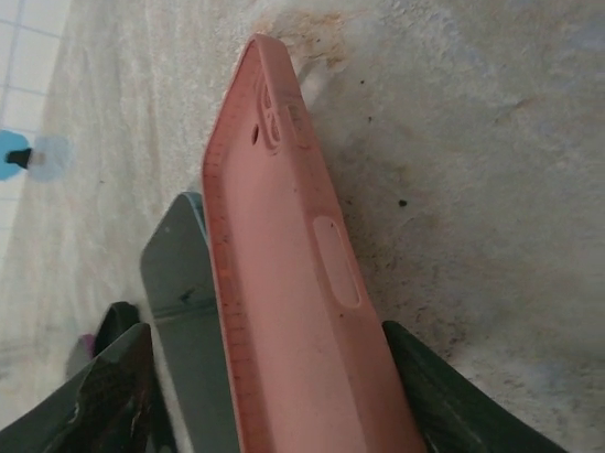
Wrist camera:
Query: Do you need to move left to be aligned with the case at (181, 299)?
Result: Yes.
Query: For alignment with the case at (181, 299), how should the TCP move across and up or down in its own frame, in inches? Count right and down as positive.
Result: (-1.5, 2.4)
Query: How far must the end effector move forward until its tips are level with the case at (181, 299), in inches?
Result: 3.5
